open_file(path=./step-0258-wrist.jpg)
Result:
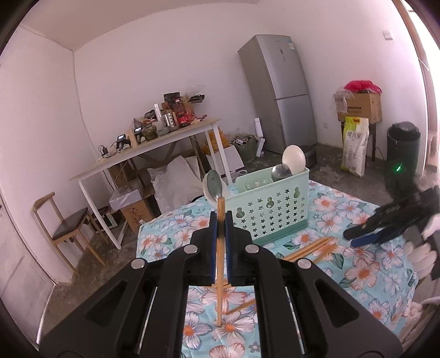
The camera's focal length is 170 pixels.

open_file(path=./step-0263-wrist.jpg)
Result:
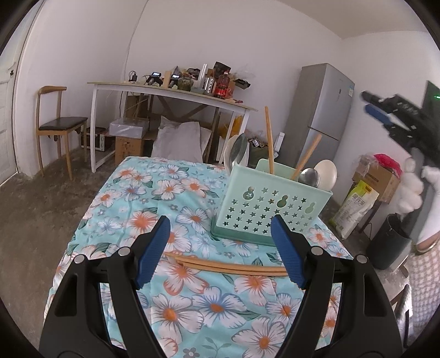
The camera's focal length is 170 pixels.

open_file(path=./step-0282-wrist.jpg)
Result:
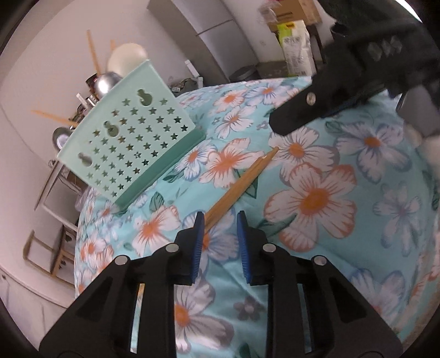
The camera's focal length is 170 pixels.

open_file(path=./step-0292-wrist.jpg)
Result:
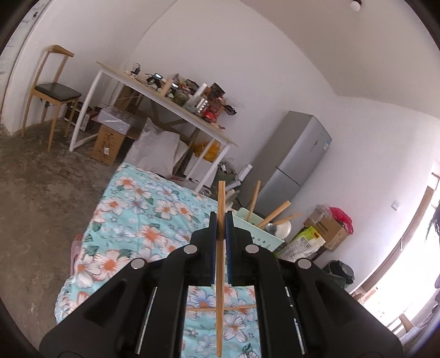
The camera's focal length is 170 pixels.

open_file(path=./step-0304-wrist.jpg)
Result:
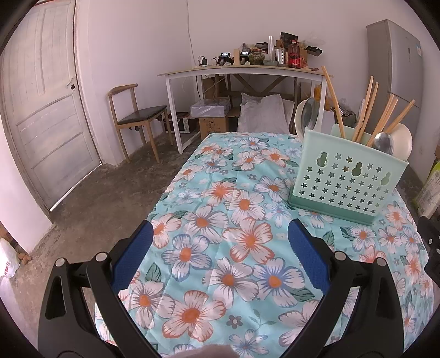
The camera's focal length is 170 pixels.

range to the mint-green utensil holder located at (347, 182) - 0.7 feet.
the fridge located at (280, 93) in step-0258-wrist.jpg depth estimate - 5.9 feet.
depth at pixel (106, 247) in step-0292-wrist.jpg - 0.7 feet.
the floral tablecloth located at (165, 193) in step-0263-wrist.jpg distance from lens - 1.1 feet.
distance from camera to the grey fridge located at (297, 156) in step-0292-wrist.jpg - 6.9 feet.
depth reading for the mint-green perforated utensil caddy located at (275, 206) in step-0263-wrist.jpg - 0.9 feet.
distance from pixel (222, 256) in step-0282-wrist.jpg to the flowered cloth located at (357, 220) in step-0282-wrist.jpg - 0.3 feet.
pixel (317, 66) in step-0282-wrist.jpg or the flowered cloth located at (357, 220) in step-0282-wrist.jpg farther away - Pixel (317, 66) in step-0282-wrist.jpg.
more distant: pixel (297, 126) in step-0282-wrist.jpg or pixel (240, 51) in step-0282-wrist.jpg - Pixel (240, 51) in step-0282-wrist.jpg.
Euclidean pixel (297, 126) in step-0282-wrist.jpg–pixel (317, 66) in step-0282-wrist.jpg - 5.6 feet.
